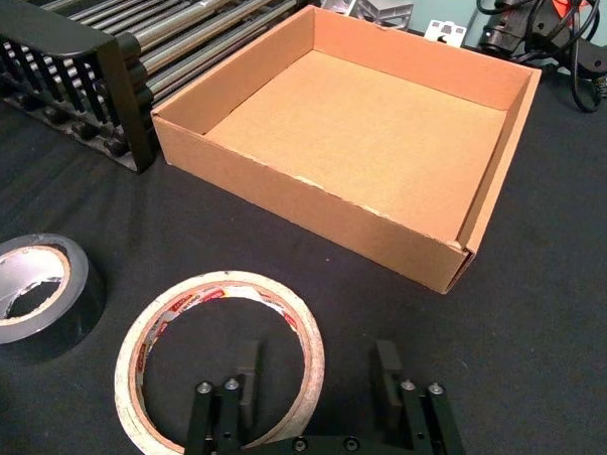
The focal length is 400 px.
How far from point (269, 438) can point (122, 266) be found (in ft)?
0.40

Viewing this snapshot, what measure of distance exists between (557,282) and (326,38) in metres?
0.28

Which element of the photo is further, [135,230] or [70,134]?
[70,134]

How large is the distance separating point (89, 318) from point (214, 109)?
0.17 meters

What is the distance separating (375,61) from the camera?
0.36m

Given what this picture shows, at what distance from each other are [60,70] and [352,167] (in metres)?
0.20

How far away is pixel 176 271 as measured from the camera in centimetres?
21.7

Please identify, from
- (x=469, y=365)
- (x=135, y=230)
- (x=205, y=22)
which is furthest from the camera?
(x=205, y=22)

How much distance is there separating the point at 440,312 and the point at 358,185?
9.8cm

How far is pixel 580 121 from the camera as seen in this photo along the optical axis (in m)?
0.32

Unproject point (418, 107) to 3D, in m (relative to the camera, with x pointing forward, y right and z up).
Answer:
(0.326, 0.094, 0.098)

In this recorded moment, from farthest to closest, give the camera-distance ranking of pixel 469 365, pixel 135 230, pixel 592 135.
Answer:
pixel 592 135, pixel 135 230, pixel 469 365

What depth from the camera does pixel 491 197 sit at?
205 mm

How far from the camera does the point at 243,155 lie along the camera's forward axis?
0.22 m

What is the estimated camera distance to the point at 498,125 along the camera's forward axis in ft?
1.03

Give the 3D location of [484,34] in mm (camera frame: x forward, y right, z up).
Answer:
(340, 155, 165)

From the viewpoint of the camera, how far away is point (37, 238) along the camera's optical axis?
19.7 centimetres

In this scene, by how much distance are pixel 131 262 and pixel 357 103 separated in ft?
0.70

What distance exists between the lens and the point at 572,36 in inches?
12.62

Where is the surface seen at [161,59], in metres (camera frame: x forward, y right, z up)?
(0.247, -0.088, 0.104)

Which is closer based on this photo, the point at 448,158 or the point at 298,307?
the point at 298,307

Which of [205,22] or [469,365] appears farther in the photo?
[205,22]

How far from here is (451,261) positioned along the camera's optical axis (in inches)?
7.57
